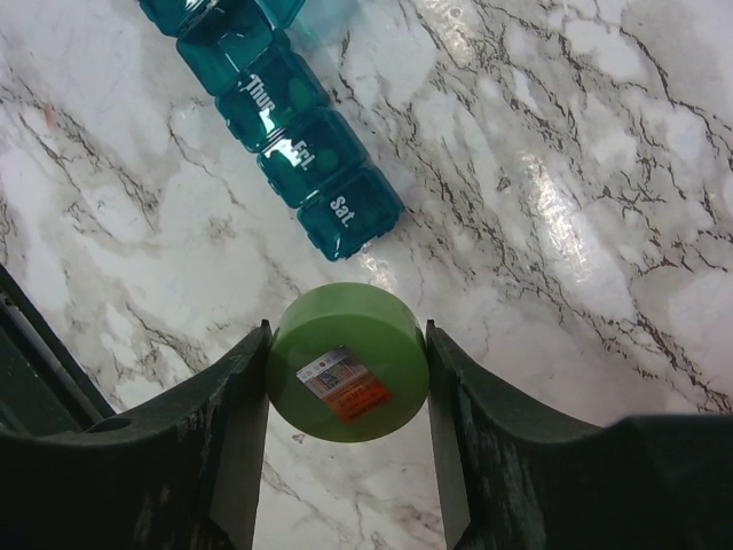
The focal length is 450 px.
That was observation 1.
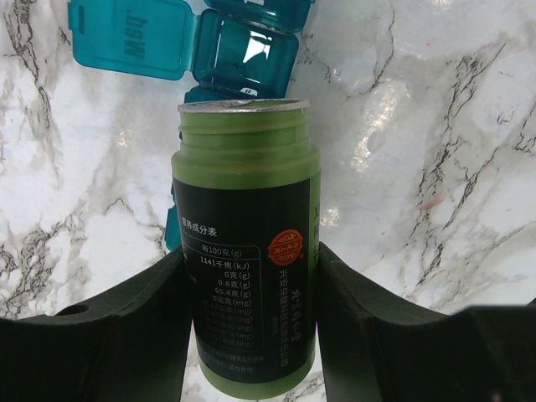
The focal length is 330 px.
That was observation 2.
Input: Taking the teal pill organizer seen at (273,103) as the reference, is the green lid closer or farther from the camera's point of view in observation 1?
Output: closer
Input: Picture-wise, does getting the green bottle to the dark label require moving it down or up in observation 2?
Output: down
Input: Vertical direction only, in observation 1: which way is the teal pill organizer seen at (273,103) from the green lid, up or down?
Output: up
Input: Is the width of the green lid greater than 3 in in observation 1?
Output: no
